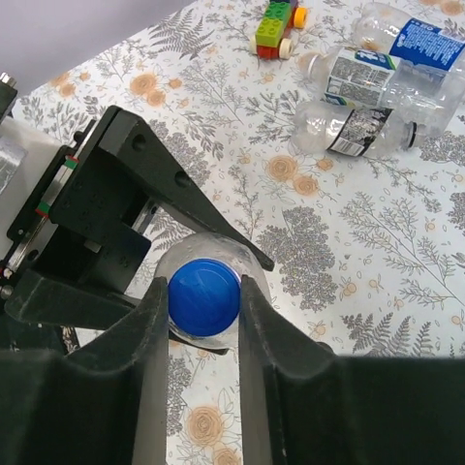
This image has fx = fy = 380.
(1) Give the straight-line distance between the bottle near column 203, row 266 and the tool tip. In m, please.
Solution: 0.008m
